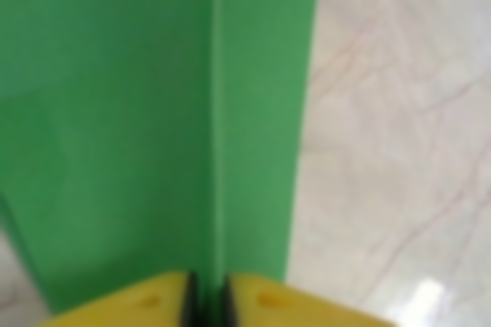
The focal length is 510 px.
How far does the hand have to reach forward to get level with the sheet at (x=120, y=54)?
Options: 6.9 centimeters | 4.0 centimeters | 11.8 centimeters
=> 4.0 centimeters
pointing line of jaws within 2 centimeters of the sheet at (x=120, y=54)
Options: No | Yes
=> No
